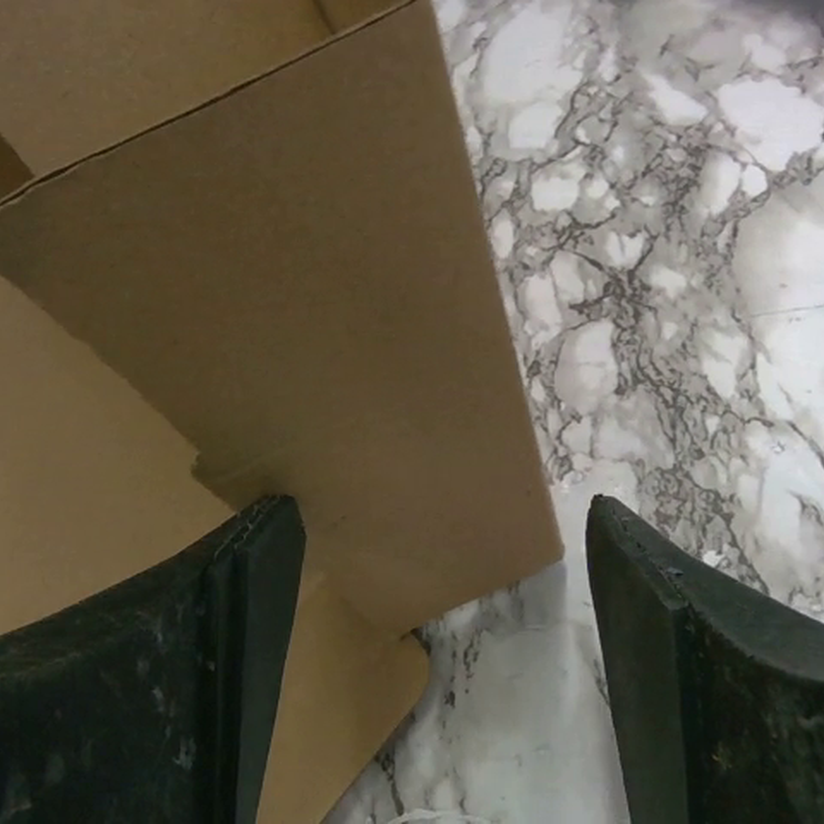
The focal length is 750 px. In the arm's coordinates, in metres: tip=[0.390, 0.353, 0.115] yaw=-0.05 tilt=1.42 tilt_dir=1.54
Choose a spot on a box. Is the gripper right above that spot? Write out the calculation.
Box: at (203, 333)
Where the gripper would land: (504, 638)
Offset right in the picture ≈ -0.031 m
Offset up in the picture ≈ 0.013 m
Picture right, in the arm's axes = (cos(yaw), sin(yaw)) = (cos(-0.05), sin(-0.05)) = (0.999, -0.050)
Picture up, in the arm's axes = (-sin(yaw), cos(yaw)) = (0.050, 0.999)
Move = offset right · picture right + offset up · picture up = -0.031 · (0.999, -0.050) + 0.013 · (0.050, 0.999) = (-0.030, 0.015) m
New position = tip + move = (0.390, 0.353) + (-0.030, 0.015) = (0.360, 0.368) m
Length of the move = √((-0.030)² + 0.015²) = 0.034 m
Lined up (within 0.02 m)? 0.034 ≥ 0.02, so no
